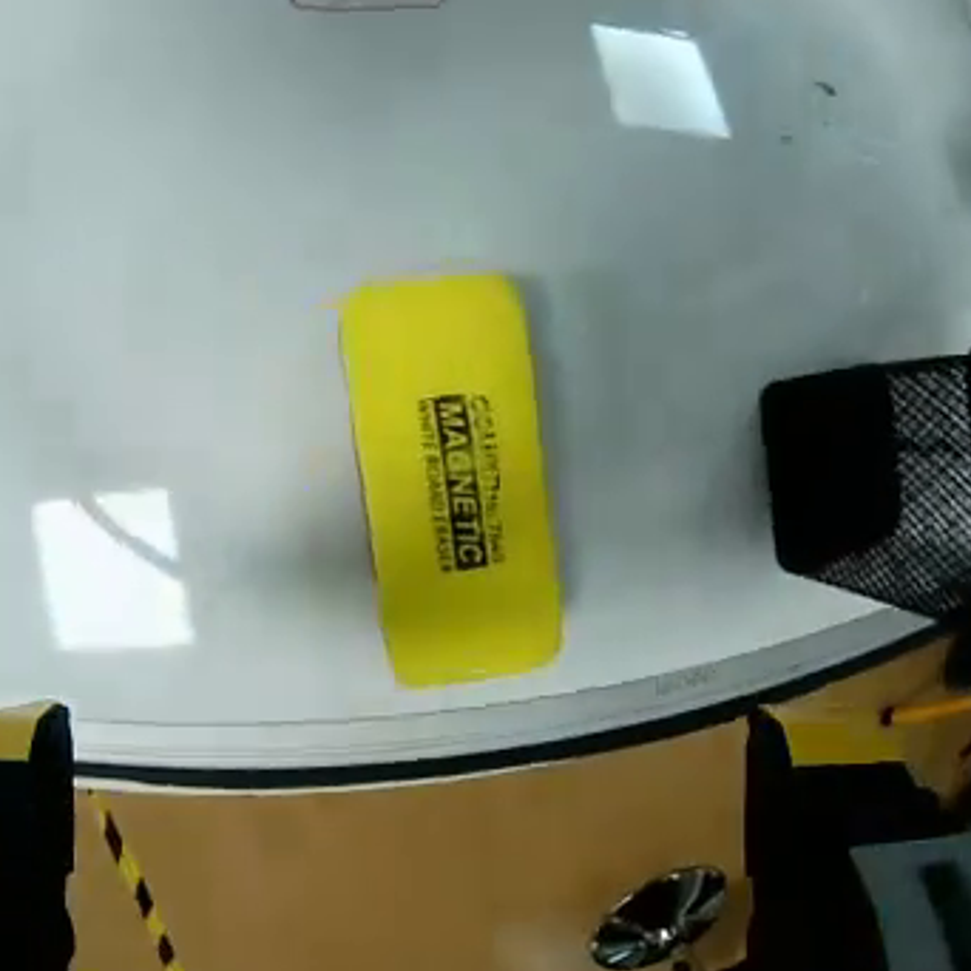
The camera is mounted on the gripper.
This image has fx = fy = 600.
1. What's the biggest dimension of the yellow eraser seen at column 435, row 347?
~0.11 meters
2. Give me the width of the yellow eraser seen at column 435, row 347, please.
~0.05 meters
